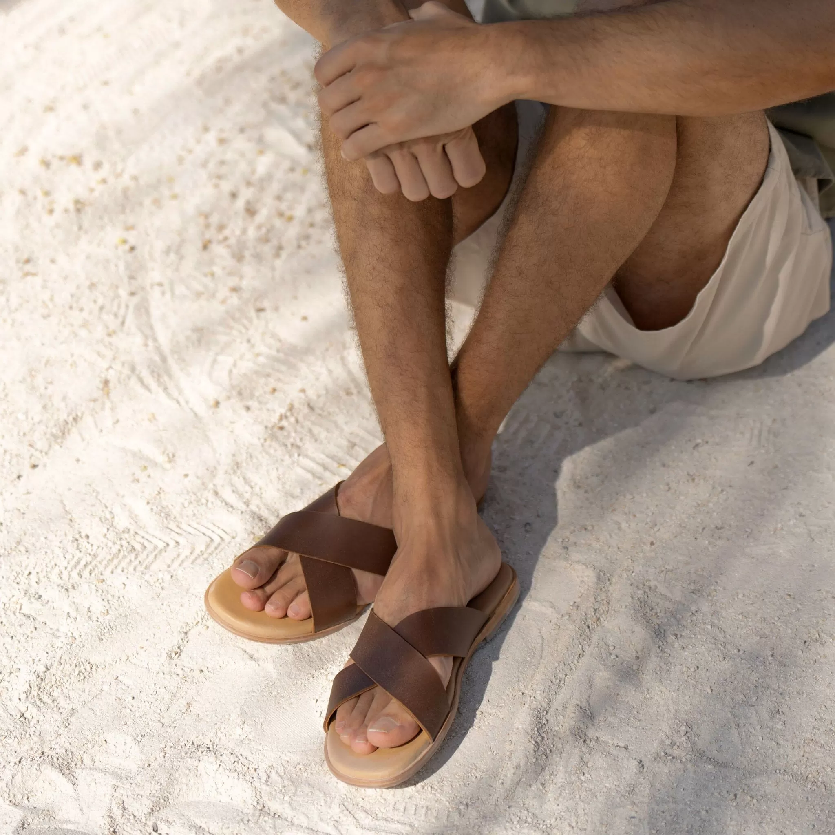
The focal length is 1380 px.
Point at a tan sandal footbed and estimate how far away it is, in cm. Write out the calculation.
Pixel: (316, 569)
Opposite edges: (228, 630), (483, 497)
Span in pixels = sqrt((483 - 228)^2 + (630 - 497)^2) = 288 px
Real span: about 26.0 cm
Distance from the camera = focal length * real span / span in pixels = 1380 * 26.0 / 288 = 124.6 cm
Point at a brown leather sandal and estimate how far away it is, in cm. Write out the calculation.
Pixel: (413, 680)
Opposite edges: (338, 776), (503, 563)
Span in pixels = sqrt((503 - 338)^2 + (776 - 563)^2) = 269 px
Real span: about 22.6 cm
Distance from the camera = focal length * real span / span in pixels = 1380 * 22.6 / 269 = 115.9 cm
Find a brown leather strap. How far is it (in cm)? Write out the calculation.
Pixel: (408, 661)
Opposite edges: (325, 716), (487, 615)
Span in pixels = sqrt((487 - 325)^2 + (716 - 615)^2) = 191 px
Real span: about 16.0 cm
Distance from the camera = focal length * real span / span in pixels = 1380 * 16.0 / 191 = 115.6 cm
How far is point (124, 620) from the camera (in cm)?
129.5
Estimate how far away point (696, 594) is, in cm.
125.8
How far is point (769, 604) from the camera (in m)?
1.243
